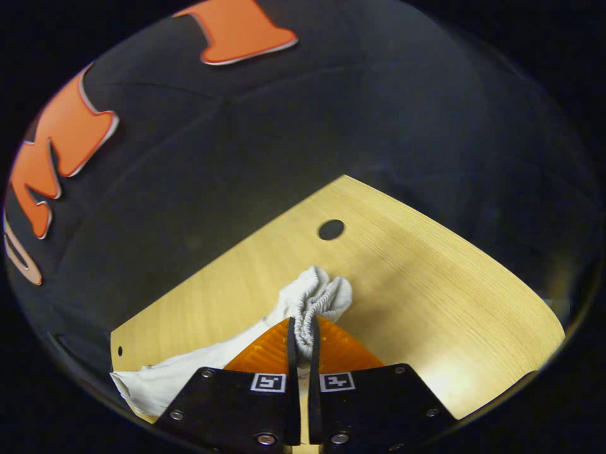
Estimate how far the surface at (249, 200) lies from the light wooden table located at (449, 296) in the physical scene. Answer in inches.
17.0 in

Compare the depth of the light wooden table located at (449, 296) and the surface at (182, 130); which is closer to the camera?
the light wooden table located at (449, 296)

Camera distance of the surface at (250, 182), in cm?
42.2 cm

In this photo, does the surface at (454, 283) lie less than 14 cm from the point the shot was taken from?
no

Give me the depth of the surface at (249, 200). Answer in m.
0.443 m

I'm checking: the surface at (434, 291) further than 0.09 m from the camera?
yes

